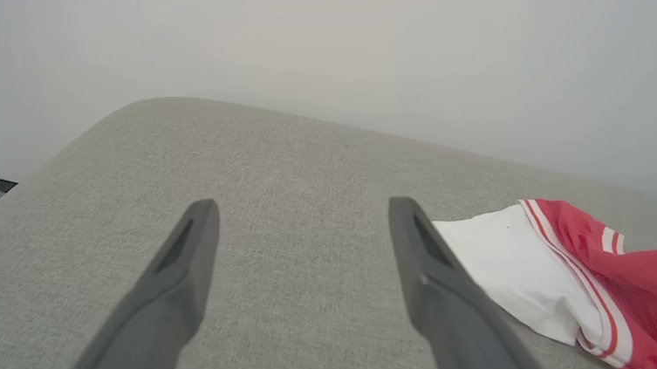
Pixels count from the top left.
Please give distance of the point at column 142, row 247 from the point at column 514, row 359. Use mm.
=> 290 mm
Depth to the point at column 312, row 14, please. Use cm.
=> 56.7 cm
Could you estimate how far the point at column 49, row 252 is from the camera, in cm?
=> 29.3 cm
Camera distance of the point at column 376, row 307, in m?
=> 0.293 m
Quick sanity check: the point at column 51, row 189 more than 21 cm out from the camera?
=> Yes
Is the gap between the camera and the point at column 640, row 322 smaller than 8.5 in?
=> No
